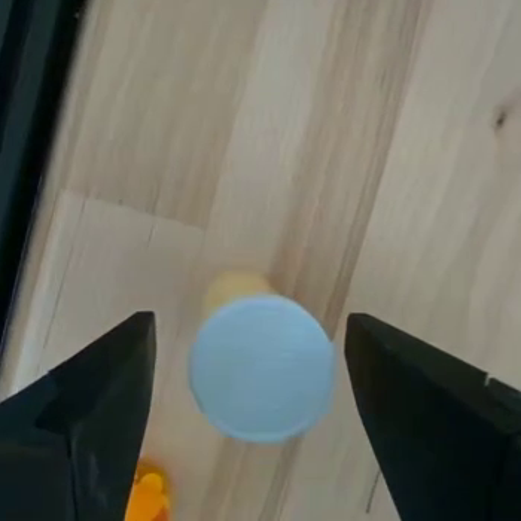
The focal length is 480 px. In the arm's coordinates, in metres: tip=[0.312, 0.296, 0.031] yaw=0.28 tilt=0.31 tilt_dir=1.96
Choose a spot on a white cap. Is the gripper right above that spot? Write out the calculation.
White cap: at (262, 363)
Where the gripper would land: (254, 333)
Gap right in the picture ≈ 0.001 m
Gap up in the picture ≈ -0.001 m
Picture right, in the arm's axes = (cos(yaw), sin(yaw)) = (cos(0.28), sin(0.28)) = (0.961, 0.276)
Picture up, in the arm's axes = (-sin(yaw), cos(yaw)) = (-0.276, 0.961)
Move = gap right × picture right + gap up × picture up = 0.001 × (0.961, 0.276) + (-0.001) × (-0.276, 0.961) = (0.001, -0.001) m
New position = tip + move = (0.312, 0.296) + (0.001, -0.001) = (0.313, 0.295) m
Length of the move = √(0.001² + (-0.001)²) = 0.001 m
Lined up (within 0.02 m)? 0.001 < 0.02, so yes
